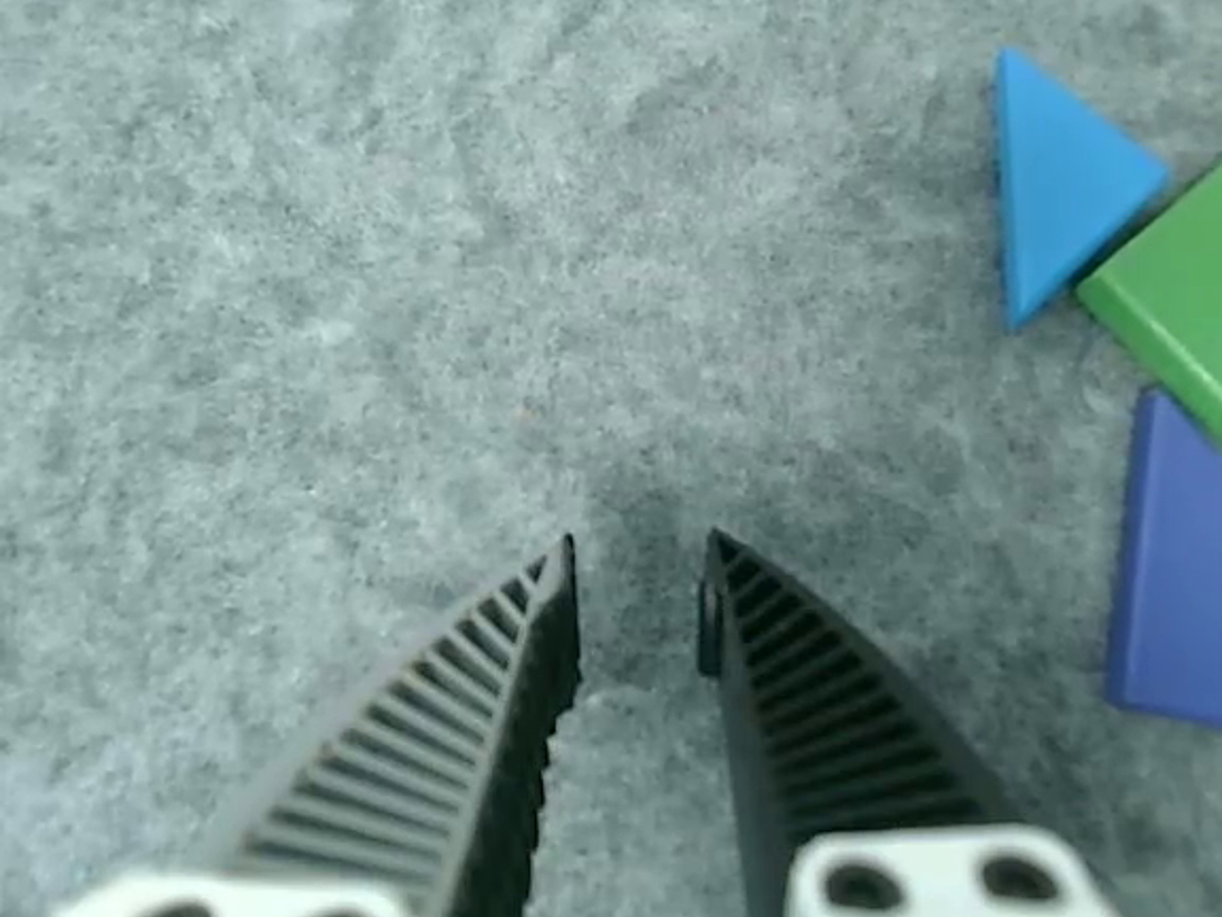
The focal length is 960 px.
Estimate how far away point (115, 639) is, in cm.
15.7
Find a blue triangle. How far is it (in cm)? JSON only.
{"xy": [1076, 179], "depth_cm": 15.2}
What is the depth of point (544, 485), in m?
0.156
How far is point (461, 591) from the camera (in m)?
0.154
